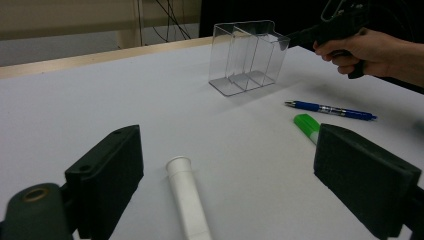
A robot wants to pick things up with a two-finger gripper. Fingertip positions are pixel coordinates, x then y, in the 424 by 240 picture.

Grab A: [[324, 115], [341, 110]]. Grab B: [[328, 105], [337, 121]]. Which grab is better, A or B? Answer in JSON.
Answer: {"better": "B", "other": "slips"}

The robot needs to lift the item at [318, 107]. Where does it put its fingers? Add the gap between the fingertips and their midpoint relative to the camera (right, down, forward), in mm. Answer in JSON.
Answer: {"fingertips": [[329, 104], [335, 122]], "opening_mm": 53, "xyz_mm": [201, -12, 361]}

